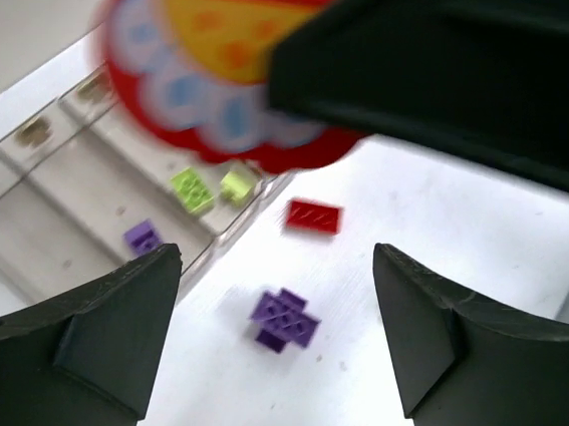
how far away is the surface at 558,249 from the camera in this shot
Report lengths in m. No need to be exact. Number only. 0.52
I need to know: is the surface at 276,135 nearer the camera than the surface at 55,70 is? Yep
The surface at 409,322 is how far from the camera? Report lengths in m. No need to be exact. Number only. 0.10
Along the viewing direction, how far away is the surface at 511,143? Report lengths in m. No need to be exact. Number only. 0.07
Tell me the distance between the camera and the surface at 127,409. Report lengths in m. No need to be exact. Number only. 0.10
